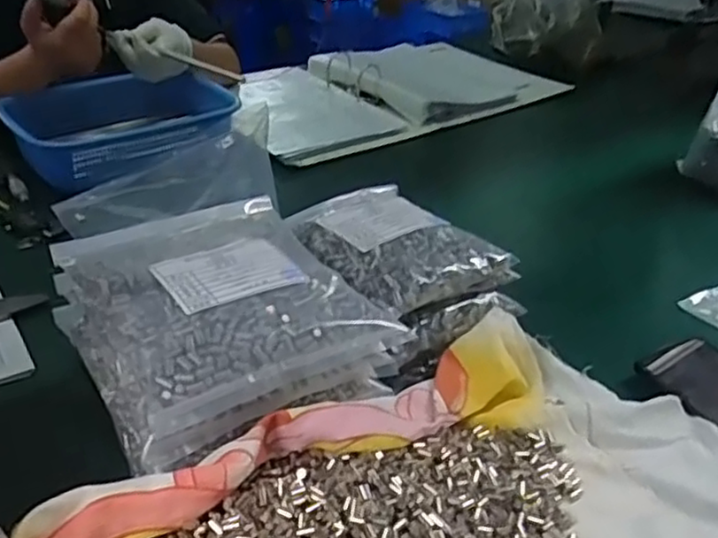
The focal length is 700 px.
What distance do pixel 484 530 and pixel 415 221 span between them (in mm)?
273

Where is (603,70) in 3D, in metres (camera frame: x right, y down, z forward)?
(0.491, -0.400, 1.417)

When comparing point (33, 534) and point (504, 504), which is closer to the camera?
point (33, 534)

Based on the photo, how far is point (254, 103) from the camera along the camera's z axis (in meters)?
1.16

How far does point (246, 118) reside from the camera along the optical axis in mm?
1110

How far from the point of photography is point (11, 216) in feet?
2.52

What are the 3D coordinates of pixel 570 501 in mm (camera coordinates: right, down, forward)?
(145, 159, 482)

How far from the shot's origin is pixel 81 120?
102.3 cm

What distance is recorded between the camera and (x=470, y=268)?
1.889ft

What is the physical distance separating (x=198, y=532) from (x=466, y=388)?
0.753ft

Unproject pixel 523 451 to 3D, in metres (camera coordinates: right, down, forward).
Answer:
(0.120, 0.133, 0.511)

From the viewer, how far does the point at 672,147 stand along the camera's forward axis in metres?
1.10

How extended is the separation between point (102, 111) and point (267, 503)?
78.5 centimetres

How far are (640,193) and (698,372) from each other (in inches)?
19.17

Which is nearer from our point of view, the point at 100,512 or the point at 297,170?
the point at 100,512

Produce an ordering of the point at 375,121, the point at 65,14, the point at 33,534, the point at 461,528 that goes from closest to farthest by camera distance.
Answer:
the point at 33,534, the point at 461,528, the point at 65,14, the point at 375,121

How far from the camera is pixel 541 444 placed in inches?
20.48

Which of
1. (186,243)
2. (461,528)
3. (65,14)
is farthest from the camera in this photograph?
(65,14)

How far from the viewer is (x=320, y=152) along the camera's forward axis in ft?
3.26

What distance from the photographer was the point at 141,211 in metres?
0.59

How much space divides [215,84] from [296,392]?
0.63 meters

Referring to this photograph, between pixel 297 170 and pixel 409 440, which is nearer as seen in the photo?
pixel 409 440

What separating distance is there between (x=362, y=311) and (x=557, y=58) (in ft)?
3.51
